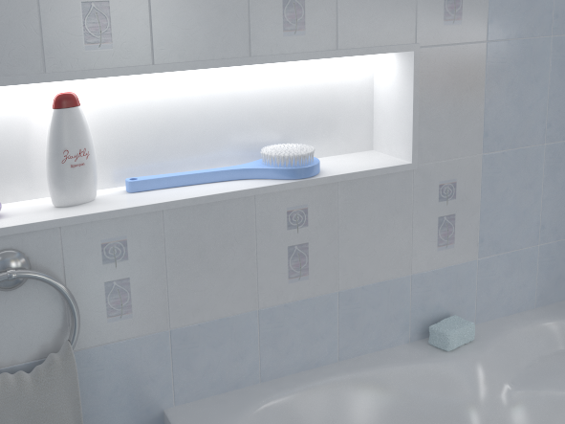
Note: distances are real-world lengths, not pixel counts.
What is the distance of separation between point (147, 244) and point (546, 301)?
4.68 ft

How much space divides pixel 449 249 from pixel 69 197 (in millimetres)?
1153

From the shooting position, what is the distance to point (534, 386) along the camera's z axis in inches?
97.9

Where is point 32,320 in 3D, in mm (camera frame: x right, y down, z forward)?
(-590, 254, 2004)

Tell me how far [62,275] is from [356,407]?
35.9 inches

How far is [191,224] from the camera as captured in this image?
2.14m

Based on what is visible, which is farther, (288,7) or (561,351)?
(561,351)

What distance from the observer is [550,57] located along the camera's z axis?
101 inches

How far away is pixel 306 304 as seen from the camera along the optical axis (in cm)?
237

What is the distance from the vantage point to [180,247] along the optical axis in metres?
2.14

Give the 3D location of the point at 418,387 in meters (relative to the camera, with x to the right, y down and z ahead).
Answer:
(0.39, 0.50, 2.43)

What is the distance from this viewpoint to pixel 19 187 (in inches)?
82.8

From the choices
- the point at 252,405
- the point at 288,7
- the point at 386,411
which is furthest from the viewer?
the point at 386,411

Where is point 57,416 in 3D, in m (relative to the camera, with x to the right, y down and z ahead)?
(-0.53, 0.48, 2.02)

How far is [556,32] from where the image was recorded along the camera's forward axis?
8.37 feet

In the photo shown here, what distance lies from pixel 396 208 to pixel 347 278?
244 millimetres

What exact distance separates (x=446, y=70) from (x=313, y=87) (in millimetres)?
382

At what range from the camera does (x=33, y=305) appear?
6.55 ft

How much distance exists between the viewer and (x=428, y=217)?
250 centimetres

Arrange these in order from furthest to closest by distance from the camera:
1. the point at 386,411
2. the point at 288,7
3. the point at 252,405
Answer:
the point at 386,411, the point at 252,405, the point at 288,7

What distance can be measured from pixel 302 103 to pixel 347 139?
0.19 metres

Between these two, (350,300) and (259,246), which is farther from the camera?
(350,300)
